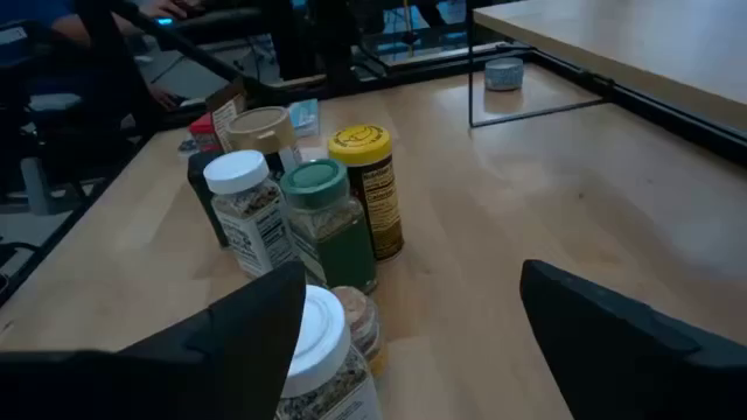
how far the white-lidded jar seen at (315, 349) from gripper fingers
Options: 2.5 cm | 5.2 cm | 3.6 cm | 1.8 cm
Answer: 5.2 cm
